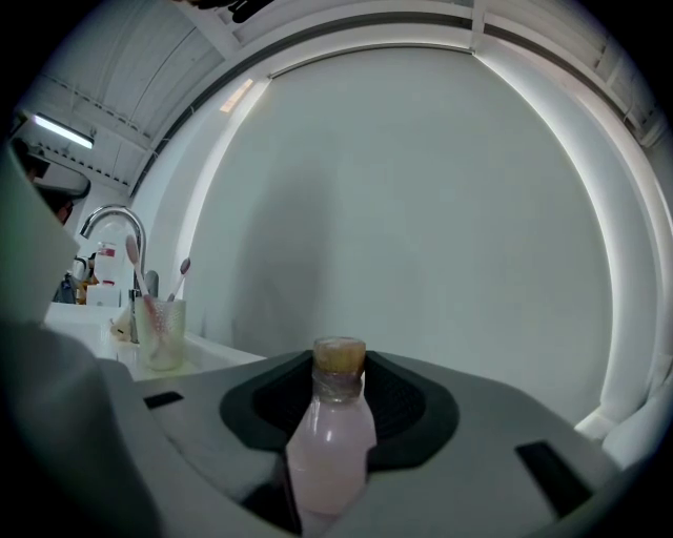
Check: point (271, 309) nearer than 17 cm to camera?

no

Please determine whether point (439, 267) is closer to the camera than point (286, 234).

yes

What is the distance between the camera and point (303, 334)?

about 30.0 cm

